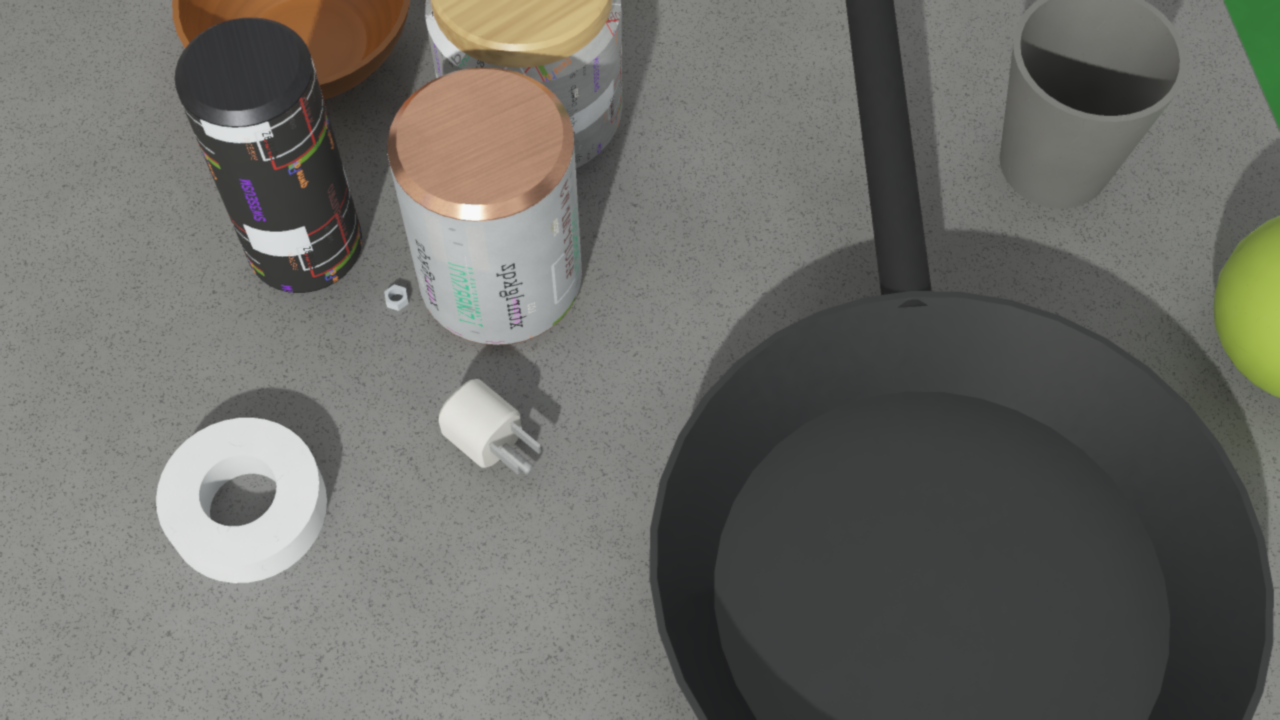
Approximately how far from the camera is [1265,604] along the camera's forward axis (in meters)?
0.594

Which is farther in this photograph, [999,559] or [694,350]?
[694,350]

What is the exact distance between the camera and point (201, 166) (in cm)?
74.2

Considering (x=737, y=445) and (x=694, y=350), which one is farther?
(x=694, y=350)

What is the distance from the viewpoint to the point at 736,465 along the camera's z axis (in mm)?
655

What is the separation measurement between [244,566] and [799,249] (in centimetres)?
28.4

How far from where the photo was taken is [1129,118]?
654 millimetres

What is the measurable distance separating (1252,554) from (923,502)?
130 millimetres

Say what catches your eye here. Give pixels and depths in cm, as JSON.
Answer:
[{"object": "can", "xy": [271, 151], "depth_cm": 61.1}]

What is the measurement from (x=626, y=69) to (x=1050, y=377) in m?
0.258

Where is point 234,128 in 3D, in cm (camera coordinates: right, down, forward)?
(-15.5, -8.8, 59.4)

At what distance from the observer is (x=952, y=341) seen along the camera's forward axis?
26.30 inches

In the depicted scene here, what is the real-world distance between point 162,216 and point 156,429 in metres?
0.111

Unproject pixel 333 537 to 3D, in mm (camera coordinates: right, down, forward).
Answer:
(-129, 74, 654)

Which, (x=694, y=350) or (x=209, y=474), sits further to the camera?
(x=694, y=350)

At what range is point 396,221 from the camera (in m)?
0.727

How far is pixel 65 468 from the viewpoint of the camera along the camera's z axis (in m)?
0.669

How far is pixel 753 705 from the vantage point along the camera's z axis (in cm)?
61.7
